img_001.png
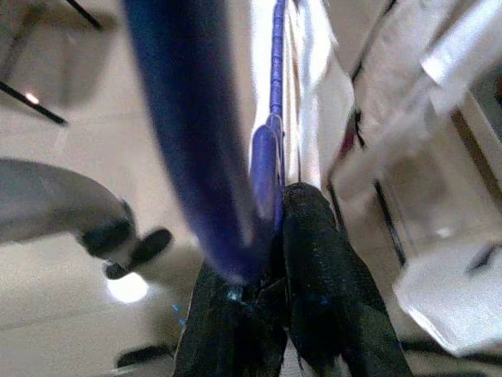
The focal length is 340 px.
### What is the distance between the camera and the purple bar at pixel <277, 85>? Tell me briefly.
Its depth is about 0.112 m.

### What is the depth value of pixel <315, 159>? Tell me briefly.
Depth: 0.111 m.

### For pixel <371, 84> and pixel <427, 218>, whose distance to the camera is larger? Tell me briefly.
Pixel <427, 218> is further away.

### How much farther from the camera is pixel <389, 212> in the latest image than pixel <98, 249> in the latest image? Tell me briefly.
Estimated 0.392 m.

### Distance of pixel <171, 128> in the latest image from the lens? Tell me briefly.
Its depth is about 0.062 m.

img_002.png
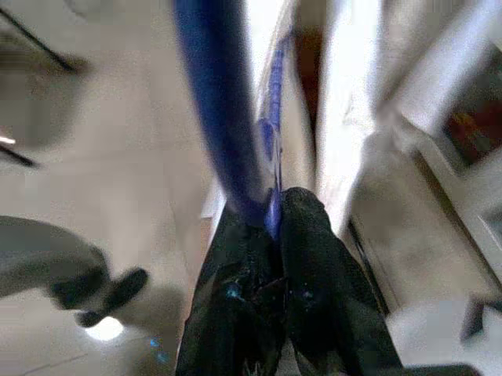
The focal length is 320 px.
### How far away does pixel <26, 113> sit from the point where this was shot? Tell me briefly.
1.027 m or so.

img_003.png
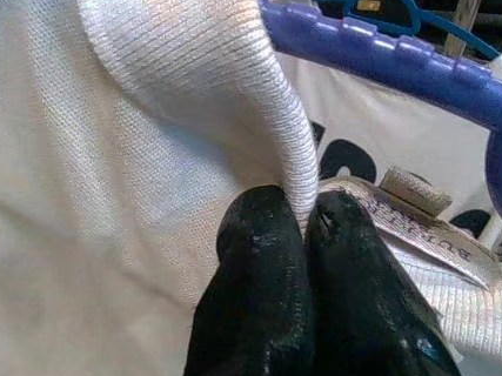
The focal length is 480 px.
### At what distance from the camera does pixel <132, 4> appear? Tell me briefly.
About 0.081 m from the camera.

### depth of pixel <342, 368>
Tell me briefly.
Close to 0.063 m.

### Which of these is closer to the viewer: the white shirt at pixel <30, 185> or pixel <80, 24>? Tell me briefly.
Pixel <80, 24>, it seems.

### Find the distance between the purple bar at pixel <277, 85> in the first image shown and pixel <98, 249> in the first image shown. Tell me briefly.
Roughly 0.505 m in a straight line.

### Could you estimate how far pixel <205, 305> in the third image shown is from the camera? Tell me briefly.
Approximately 0.069 m.

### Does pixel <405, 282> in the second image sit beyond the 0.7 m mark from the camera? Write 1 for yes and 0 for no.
1

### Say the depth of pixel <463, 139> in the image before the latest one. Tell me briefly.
0.958 m.

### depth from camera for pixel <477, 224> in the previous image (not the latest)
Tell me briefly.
Estimated at 0.920 m.

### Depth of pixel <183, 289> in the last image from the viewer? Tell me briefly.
Its depth is about 0.123 m.

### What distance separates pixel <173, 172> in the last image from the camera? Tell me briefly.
That's 0.105 m.

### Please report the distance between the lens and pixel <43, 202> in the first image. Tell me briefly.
It's 0.385 m away.

